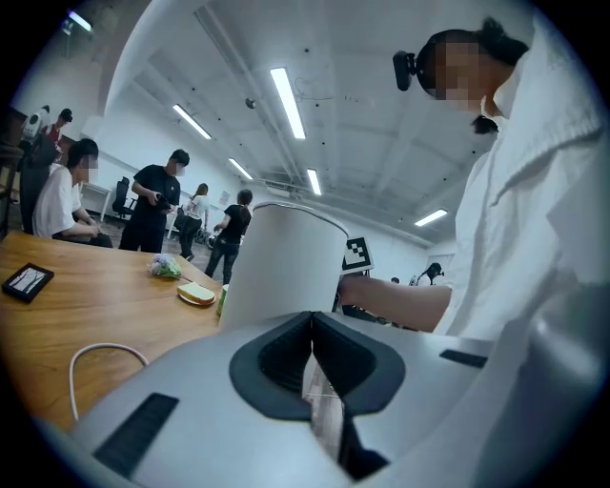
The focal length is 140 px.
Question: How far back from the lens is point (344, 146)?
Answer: about 3072 millimeters

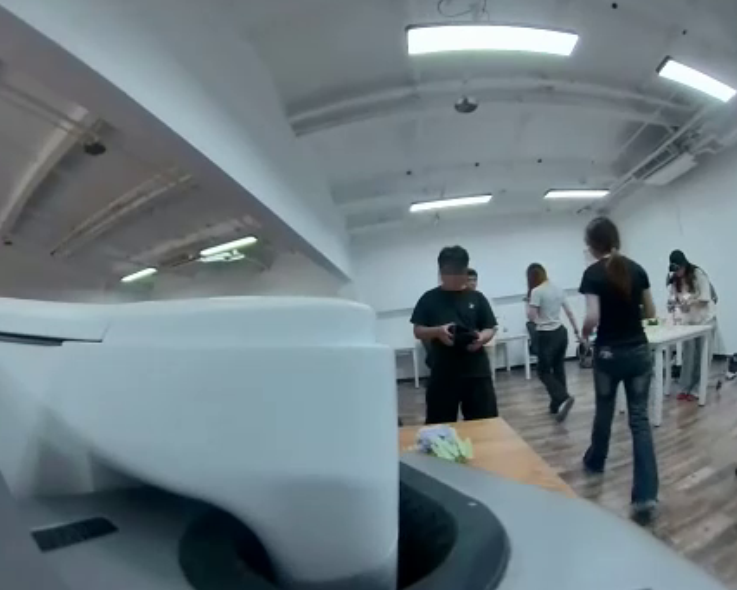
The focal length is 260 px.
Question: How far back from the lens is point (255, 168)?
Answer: about 1761 millimeters

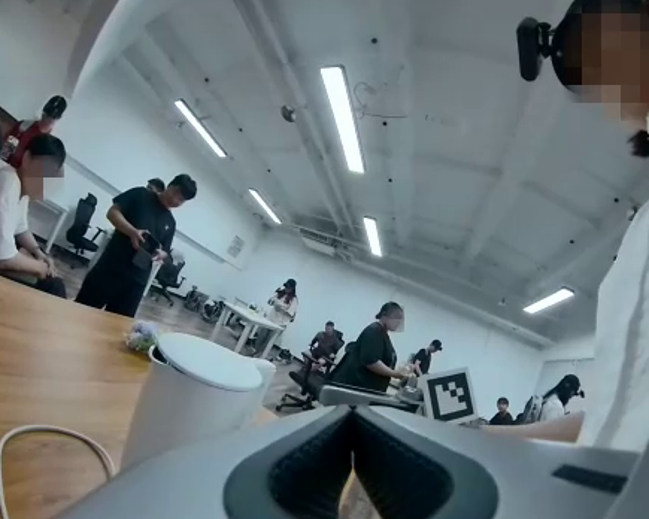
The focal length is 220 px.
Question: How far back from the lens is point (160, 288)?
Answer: about 4235 millimeters

